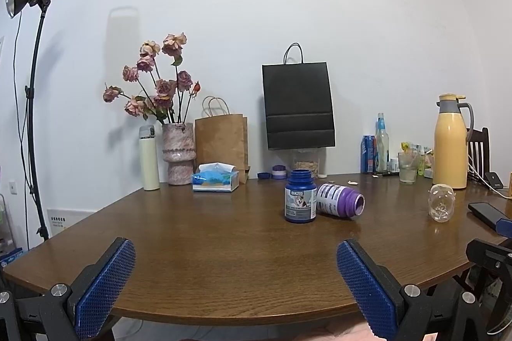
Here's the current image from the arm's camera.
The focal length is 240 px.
Which direction of camera yaw, right or left, would take the purple bottle at (336, 200) farther from the middle of the image?
1: right
2: left
2
Gust hitting the purple bottle at (336, 200) on its centre-facing side: would it move left or right in the photo?
1: left
2: right
2
